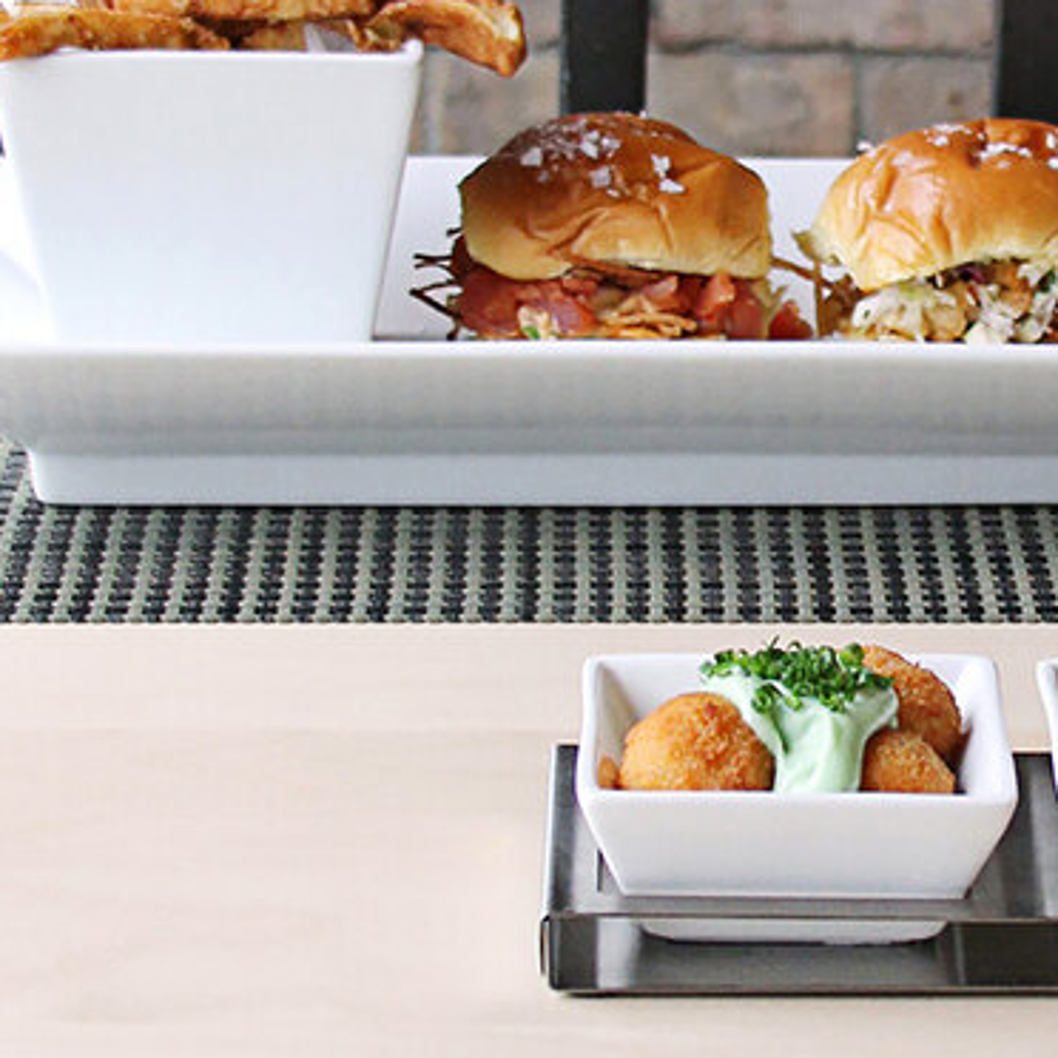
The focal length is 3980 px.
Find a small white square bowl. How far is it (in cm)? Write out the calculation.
Location: (794, 823)
Endpoints: (578, 789), (1005, 823)
Apparent size = √((1005 − 578)² + (823 − 789)²) = 428 px
True size ≈ 7.6 cm
Distance = focal length × true size ÷ apparent size = 3980 × 7.6 ÷ 428 = 70.7 cm
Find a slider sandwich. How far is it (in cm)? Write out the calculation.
Location: (612, 240)
Endpoints: (422, 260), (772, 248)
Apparent size = √((772 − 422)² + (260 − 248)²) = 350 px
True size ≈ 8.2 cm
Distance = focal length × true size ÷ apparent size = 3980 × 8.2 ÷ 350 = 93.2 cm
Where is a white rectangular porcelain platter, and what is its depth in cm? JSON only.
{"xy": [610, 393], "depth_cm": 88.9}
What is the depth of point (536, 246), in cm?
92.7
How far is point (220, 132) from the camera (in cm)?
89.2
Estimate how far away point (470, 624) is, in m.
0.848
